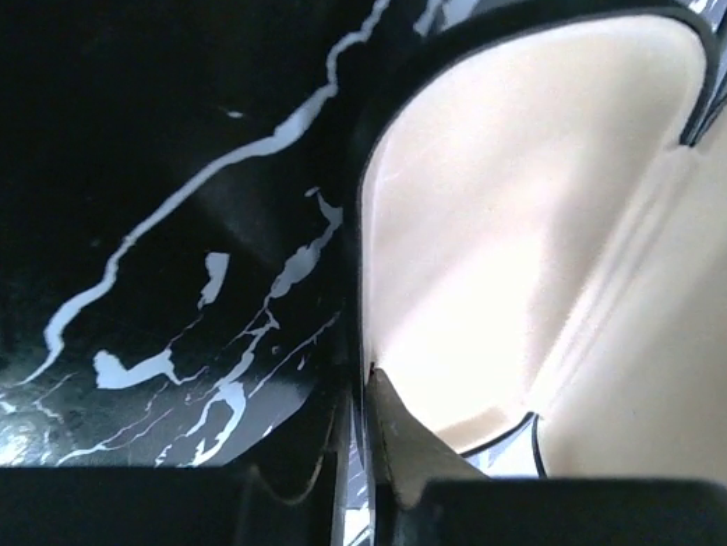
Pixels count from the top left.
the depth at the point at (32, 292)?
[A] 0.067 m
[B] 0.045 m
A
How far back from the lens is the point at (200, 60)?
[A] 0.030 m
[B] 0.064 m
B
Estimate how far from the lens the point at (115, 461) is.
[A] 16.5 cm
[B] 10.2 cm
B
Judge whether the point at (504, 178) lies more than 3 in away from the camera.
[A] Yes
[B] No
A
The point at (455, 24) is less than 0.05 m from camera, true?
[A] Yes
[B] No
B
